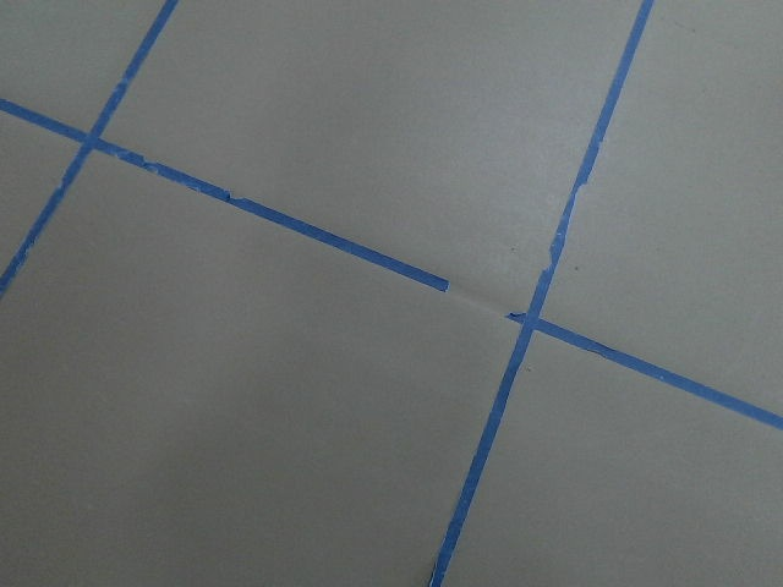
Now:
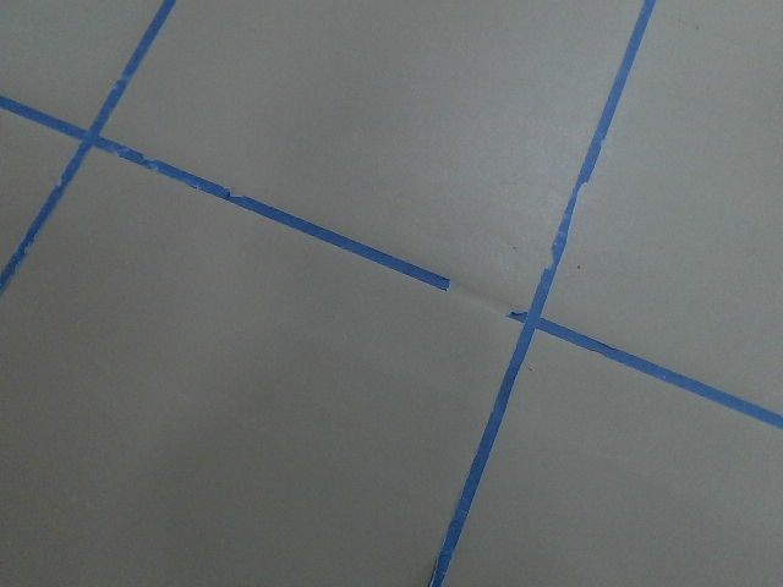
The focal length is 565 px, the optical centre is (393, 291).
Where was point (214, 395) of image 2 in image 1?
[214, 396]
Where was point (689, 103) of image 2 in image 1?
[686, 105]
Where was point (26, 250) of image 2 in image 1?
[27, 252]
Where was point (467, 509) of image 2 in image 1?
[467, 509]
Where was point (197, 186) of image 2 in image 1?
[197, 188]
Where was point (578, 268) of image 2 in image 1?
[576, 269]
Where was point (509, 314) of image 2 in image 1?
[508, 315]
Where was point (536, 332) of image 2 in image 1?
[534, 332]
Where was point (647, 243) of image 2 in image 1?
[645, 245]
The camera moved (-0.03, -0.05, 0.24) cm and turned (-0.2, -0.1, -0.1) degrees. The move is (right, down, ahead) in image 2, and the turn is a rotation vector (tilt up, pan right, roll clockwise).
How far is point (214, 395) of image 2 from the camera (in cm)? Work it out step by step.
Match in image 1: (214, 396)
Lens distortion: small
With the camera's turn undone = (214, 396) rotated by (0.2, 0.1, 0.1) degrees = (215, 394)
Parallax in x = 215 - 214 = 1 px, too small to triangulate
Estimated depth: about 43.0 cm
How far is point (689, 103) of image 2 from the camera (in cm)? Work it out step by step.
Match in image 1: (686, 105)
Lens distortion: small
With the camera's turn undone = (686, 105) rotated by (0.2, 0.1, 0.1) degrees = (688, 103)
Parallax in x = 688 - 689 = -1 px, too small to triangulate
Estimated depth: about 50.7 cm
